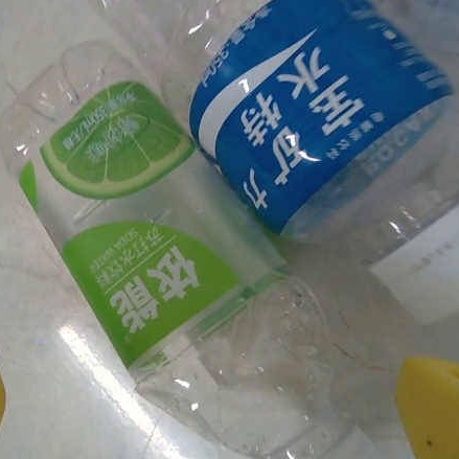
Question: When the blue-label bottle near [323, 141] is spotted after the green-label bottle near [144, 276] during a straight side-to-side glance across the photo, toward which side, right or left, is the glance moving?
Answer: right

Question: If you rotated this photo by 180 degrees, would the green-label bottle near [144, 276] be the lower of the two, compared with the blue-label bottle near [323, 141]?
Answer: no

Question: If the wrist camera rolled 180 degrees about its lens axis, on which side of the green-label bottle near [144, 276] would the blue-label bottle near [323, 141] appear, left or right?
Answer: left

